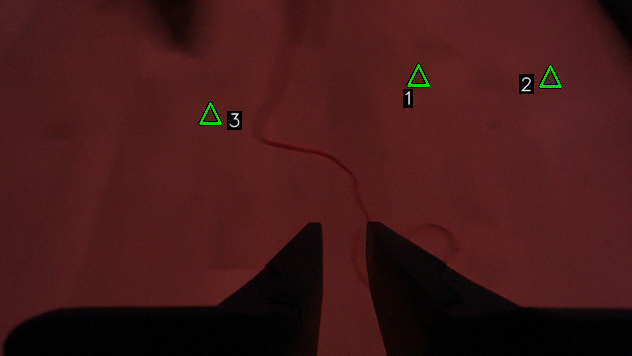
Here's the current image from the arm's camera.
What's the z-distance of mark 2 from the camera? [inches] 12.4
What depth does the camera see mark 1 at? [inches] 12.3
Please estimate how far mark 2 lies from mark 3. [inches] 12.3
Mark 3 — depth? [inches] 11.2
